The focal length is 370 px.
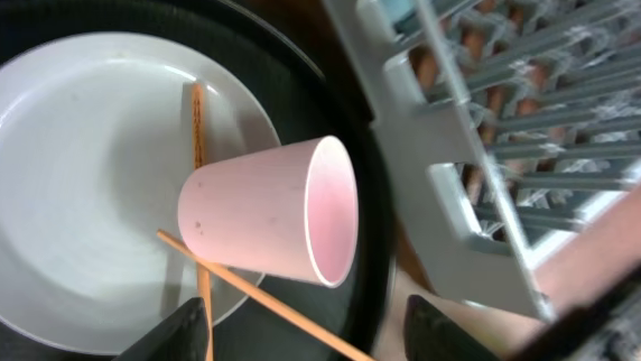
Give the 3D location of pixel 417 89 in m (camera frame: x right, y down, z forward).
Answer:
(0.059, -0.056, 0.225)

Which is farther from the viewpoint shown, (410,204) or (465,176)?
(465,176)

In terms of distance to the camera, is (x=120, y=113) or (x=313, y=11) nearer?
(x=120, y=113)

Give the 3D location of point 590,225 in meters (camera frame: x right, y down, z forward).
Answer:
(0.273, 0.046, 0.373)

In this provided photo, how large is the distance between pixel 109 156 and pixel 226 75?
8.8 centimetres

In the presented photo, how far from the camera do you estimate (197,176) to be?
198mm

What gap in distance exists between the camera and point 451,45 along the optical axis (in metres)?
0.30

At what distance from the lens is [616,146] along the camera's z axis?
0.30 meters

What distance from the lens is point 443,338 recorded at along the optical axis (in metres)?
0.07

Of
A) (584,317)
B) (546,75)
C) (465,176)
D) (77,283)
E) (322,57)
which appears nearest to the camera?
(77,283)

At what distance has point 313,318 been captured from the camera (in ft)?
0.88

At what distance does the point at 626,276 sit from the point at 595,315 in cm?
6.8

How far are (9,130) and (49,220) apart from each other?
55 millimetres

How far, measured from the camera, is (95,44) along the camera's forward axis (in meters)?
0.20

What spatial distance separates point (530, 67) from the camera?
335 millimetres

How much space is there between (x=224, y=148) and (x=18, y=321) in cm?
15.0

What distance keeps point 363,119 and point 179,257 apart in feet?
0.52

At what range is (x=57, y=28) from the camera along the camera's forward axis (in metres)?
0.21

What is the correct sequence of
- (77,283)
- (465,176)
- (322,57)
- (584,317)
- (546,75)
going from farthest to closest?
1. (584,317)
2. (546,75)
3. (465,176)
4. (322,57)
5. (77,283)

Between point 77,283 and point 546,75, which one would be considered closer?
point 77,283

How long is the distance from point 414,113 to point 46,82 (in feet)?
0.71

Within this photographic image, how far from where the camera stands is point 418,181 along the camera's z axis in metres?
0.25

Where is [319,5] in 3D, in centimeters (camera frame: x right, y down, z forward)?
(-0.1, -12.8, 26.8)
